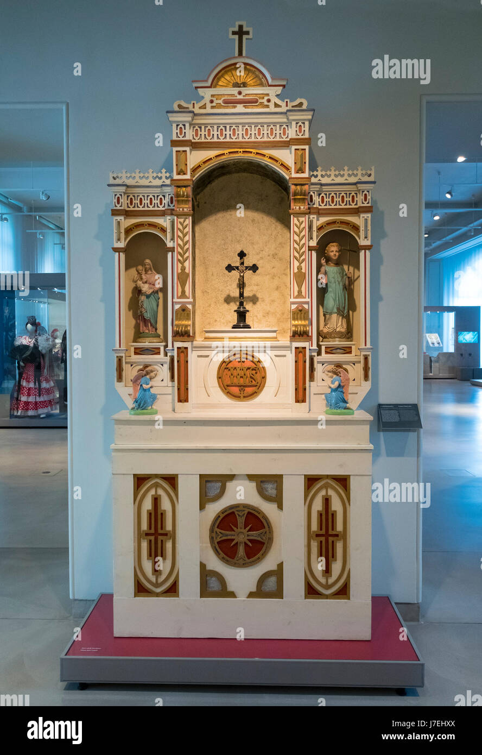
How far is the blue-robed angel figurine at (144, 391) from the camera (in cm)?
323.2
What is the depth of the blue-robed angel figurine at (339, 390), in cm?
321.3
